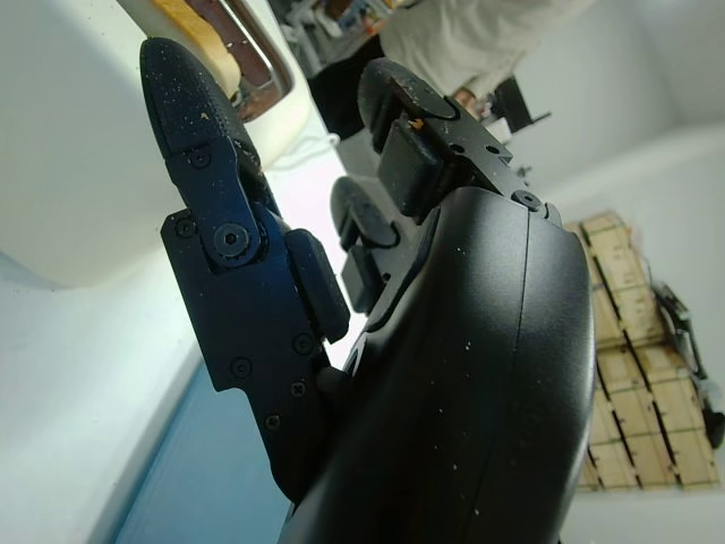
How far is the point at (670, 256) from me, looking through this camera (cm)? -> 269.2 centimetres.
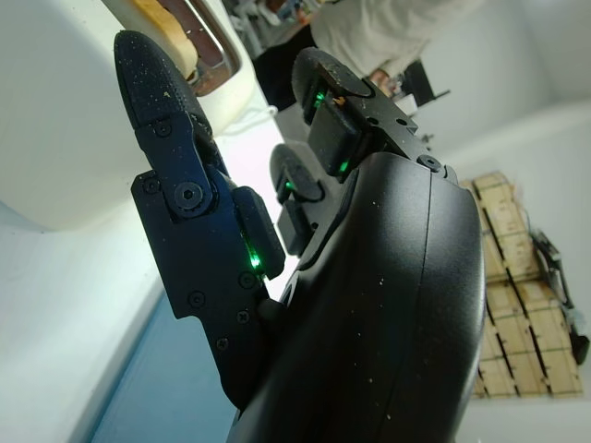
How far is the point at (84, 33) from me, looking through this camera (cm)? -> 9.5 centimetres.
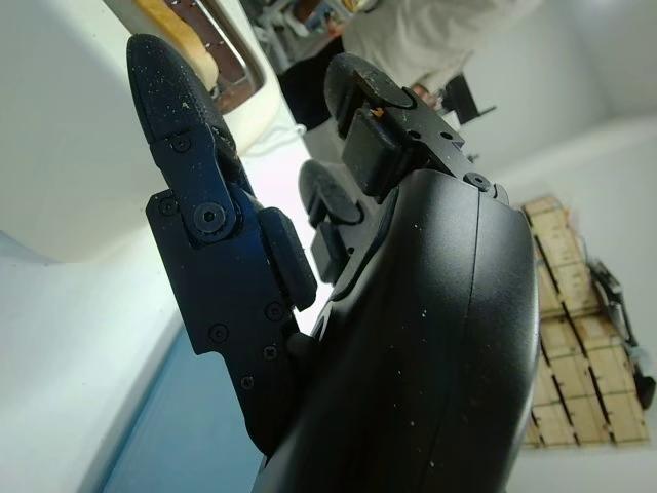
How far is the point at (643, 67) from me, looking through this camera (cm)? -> 261.7 centimetres.
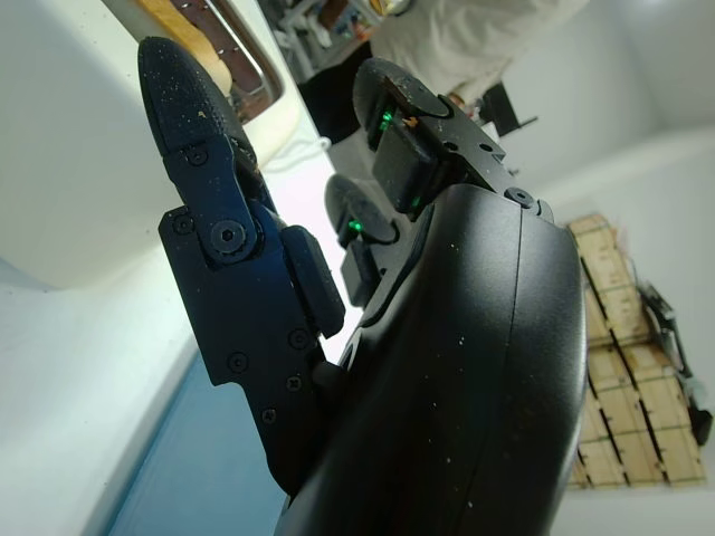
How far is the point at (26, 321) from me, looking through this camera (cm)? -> 17.4 centimetres.
